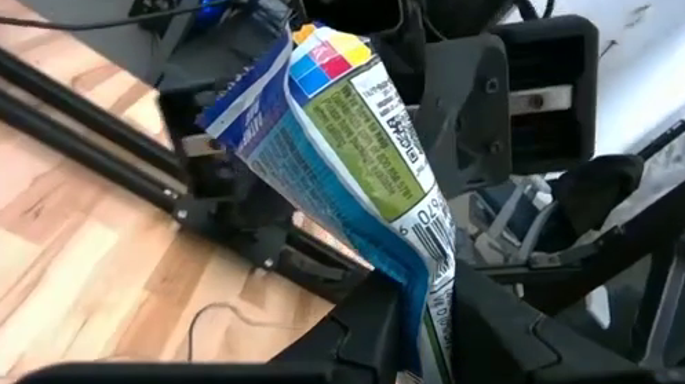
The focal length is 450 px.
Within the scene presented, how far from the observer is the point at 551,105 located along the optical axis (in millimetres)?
177

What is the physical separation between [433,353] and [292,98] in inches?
2.26

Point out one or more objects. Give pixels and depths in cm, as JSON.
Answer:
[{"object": "green panel", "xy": [360, 117], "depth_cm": 8.4}]

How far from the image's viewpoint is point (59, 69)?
55.1 cm

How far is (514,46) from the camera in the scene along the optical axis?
17.1cm

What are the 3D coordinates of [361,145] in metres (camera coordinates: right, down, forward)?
(0.004, -0.009, 0.084)

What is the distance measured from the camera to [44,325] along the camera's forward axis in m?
0.364

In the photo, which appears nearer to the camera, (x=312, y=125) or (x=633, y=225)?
(x=312, y=125)

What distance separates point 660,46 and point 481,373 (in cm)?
388.7

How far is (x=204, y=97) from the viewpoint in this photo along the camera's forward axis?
8.17 inches

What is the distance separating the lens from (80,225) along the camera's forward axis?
0.439 m

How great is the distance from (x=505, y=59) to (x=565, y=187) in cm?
204.4

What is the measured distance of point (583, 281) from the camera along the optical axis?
0.488 metres

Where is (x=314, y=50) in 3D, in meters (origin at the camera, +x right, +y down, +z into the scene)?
(-0.005, -0.027, 0.086)

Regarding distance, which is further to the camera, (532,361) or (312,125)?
(312,125)

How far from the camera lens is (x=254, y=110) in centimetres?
9.1

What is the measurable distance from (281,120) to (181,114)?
0.139 m
